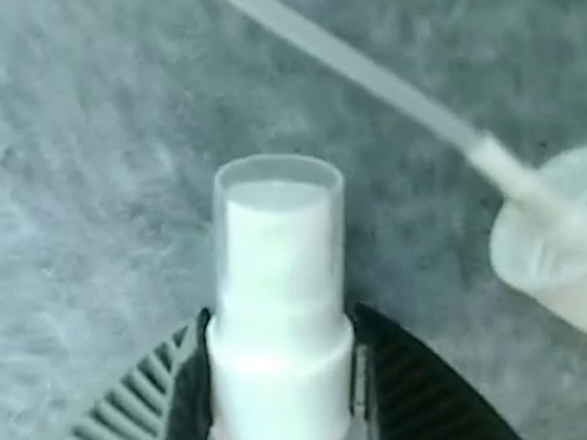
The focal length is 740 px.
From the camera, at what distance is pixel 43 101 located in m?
0.106

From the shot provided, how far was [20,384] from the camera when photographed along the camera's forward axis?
0.416 ft

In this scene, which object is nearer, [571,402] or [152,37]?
[152,37]

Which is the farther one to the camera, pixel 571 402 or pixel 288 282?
pixel 571 402

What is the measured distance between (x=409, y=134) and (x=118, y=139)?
0.042 metres

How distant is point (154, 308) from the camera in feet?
0.397

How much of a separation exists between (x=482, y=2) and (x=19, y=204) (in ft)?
0.237

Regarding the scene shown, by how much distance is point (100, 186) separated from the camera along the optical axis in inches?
4.40

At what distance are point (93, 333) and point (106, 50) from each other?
46 mm

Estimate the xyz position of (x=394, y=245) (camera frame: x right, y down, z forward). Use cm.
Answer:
(1.6, 0.4, 11.8)

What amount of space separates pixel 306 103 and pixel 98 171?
32 millimetres

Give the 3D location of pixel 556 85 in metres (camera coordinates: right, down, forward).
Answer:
(0.038, -0.019, 0.107)

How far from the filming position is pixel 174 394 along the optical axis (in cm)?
10.5

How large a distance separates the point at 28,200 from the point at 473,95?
0.220 ft

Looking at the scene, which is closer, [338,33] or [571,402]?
[338,33]

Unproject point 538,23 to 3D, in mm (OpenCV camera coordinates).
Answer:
(34, -27, 103)

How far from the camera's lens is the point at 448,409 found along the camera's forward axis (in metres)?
0.102

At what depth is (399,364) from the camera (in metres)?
0.111

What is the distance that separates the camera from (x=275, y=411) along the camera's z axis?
0.110 metres

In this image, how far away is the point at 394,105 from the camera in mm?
108

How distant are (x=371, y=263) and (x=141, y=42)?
0.157ft
